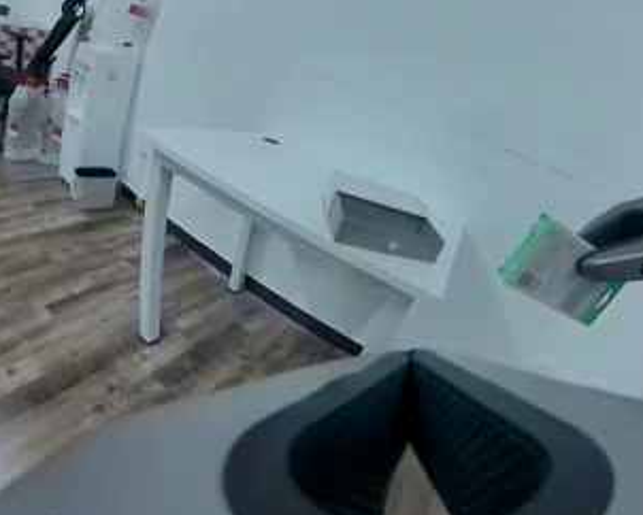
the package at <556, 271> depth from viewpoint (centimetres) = 23.2
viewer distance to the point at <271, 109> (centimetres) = 126.2
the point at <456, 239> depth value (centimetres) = 87.2
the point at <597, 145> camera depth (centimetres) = 73.1
